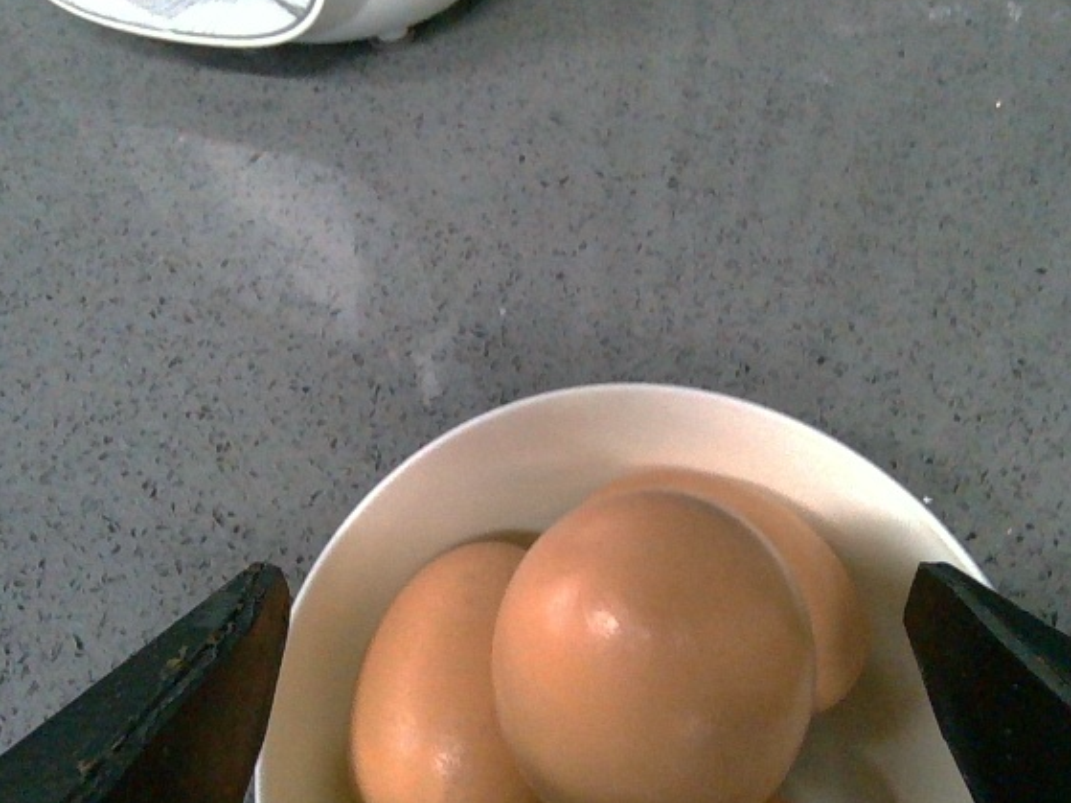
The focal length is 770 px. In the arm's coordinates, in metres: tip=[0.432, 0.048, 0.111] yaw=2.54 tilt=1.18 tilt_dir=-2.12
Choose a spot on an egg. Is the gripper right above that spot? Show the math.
Egg: pixel (654, 642)
Spot straight below the gripper: (580, 585)
Offset right in the picture: about 0.008 m
Offset up in the picture: about -0.010 m
Picture right, in the arm's axes = (cos(yaw), sin(yaw)) = (cos(2.54), sin(2.54)) = (-0.824, 0.566)
Picture up, in the arm's axes = (-sin(yaw), cos(yaw)) = (-0.566, -0.824)
Move = offset right * picture right + offset up * picture up = 0.008 * (-0.824, 0.566) + (-0.010) * (-0.566, -0.824) = (-0.001, 0.013) m
New position = tip + move = (0.432, 0.048) + (-0.001, 0.013) = (0.431, 0.061) m
Length of the move = sqrt((-0.001)^2 + 0.013^2) = 0.013 m
Lined up (within 0.02 m)? 0.013 < 0.02, so yes
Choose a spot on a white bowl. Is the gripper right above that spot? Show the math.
White bowl: pixel (550, 443)
Spot straight below the gripper: (580, 585)
Offset right in the picture: about -0.006 m
Offset up in the picture: about 0.041 m
Picture right, in the arm's axes = (cos(yaw), sin(yaw)) = (cos(2.54), sin(2.54)) = (-0.824, 0.566)
Picture up, in the arm's axes = (-sin(yaw), cos(yaw)) = (-0.566, -0.824)
Move = offset right * picture right + offset up * picture up = -0.006 * (-0.824, 0.566) + 0.041 * (-0.566, -0.824) = (-0.018, -0.037) m
New position = tip + move = (0.432, 0.048) + (-0.018, -0.037) = (0.414, 0.011) m
Length of the move = sqrt((-0.018)^2 + (-0.037)^2) = 0.041 m
Lined up (within 0.02 m)? 0.041 >= 0.02, so no
